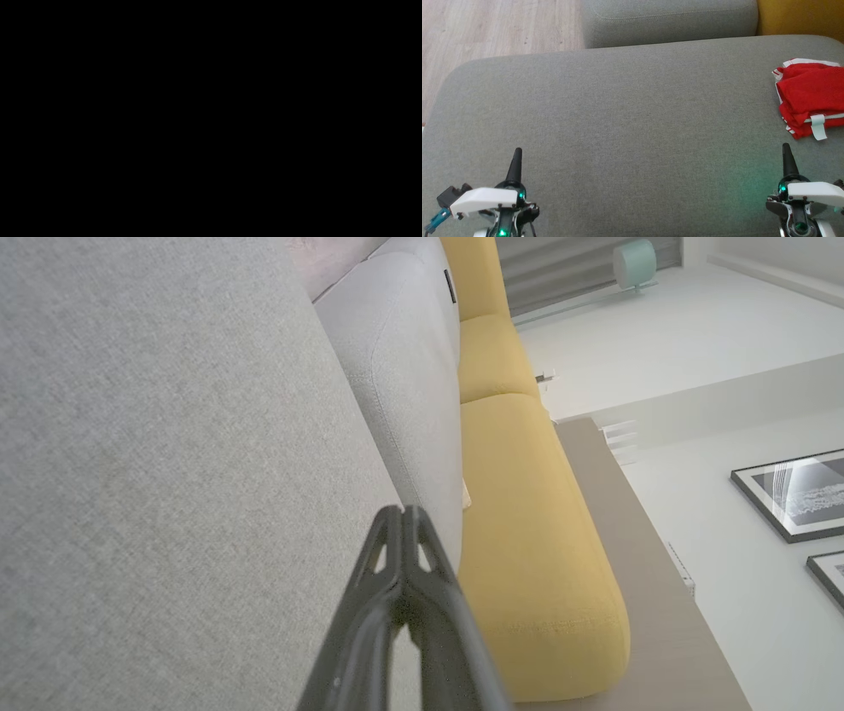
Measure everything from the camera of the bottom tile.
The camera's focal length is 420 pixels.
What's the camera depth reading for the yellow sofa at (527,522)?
The yellow sofa at (527,522) is at a depth of 108.6 centimeters.

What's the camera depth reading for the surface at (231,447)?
The surface at (231,447) is at a depth of 20.3 centimeters.

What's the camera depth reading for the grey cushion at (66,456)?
The grey cushion at (66,456) is at a depth of 12.7 centimeters.

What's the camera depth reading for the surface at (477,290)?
The surface at (477,290) is at a depth of 274.9 centimeters.

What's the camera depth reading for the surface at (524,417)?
The surface at (524,417) is at a depth of 156.0 centimeters.

